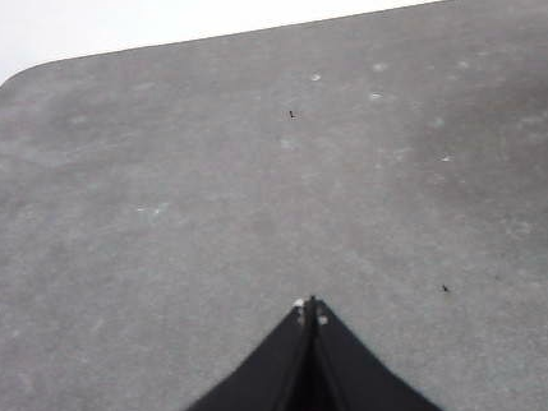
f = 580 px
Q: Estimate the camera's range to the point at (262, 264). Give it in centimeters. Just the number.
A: 34.7
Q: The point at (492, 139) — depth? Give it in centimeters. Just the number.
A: 42.5
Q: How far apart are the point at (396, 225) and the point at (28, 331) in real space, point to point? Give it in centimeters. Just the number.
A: 22.1
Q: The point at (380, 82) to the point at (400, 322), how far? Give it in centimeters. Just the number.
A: 32.1
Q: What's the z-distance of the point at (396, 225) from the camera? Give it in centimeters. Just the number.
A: 35.7
